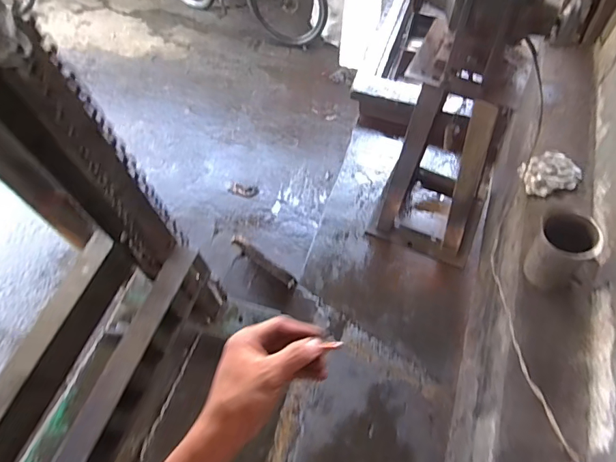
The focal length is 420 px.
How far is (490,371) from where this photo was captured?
1.058 metres

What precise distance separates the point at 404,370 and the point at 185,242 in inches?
34.87

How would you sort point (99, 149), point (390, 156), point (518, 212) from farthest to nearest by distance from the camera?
point (390, 156), point (518, 212), point (99, 149)

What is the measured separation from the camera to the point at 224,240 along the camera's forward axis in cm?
186.9

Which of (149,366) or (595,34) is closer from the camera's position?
(149,366)

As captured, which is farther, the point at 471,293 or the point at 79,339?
the point at 471,293

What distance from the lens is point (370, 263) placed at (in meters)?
1.744

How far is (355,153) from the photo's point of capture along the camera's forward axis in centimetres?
206.6

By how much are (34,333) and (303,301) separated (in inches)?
34.06

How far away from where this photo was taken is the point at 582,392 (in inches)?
35.54

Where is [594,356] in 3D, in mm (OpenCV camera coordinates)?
(673, 296, 919)

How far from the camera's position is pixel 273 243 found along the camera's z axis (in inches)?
109.67

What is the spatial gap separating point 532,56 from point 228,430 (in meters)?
1.246

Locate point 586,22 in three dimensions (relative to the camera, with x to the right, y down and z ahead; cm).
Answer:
(105.0, -78.8, 149.1)

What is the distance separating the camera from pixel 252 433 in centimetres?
41.4

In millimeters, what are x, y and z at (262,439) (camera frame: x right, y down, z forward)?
(-145, 696, 1429)

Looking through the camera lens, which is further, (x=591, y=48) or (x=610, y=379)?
(x=591, y=48)

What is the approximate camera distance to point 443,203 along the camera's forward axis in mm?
1894

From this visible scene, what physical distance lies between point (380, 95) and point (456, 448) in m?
1.574

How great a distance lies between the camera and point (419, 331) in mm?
1572

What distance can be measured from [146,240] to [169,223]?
6.8cm

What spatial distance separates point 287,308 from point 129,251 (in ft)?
2.195

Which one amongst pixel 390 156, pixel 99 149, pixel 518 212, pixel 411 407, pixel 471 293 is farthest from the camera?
pixel 390 156
